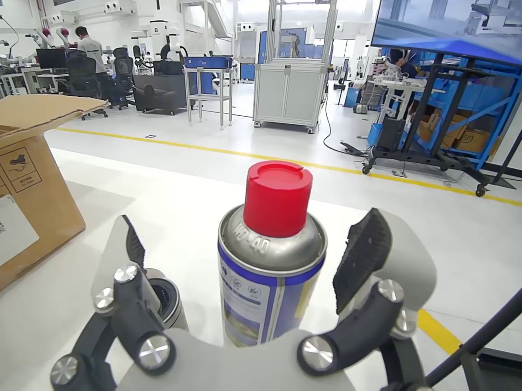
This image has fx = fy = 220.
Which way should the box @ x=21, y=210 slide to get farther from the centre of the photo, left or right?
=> Left.
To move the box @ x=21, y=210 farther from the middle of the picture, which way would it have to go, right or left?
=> Left.
